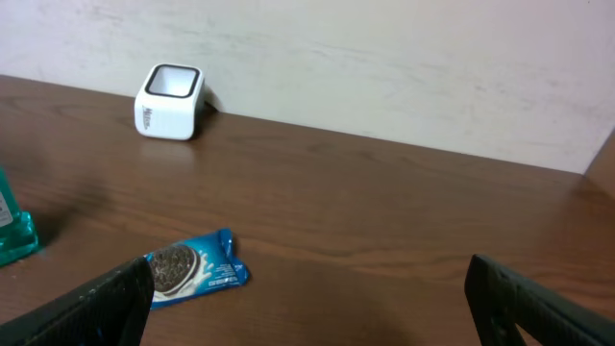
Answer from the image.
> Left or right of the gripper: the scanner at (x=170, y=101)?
left
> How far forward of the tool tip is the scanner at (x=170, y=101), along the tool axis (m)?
0.389 m
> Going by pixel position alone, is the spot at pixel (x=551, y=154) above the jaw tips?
yes
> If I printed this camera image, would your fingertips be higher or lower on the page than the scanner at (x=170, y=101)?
lower
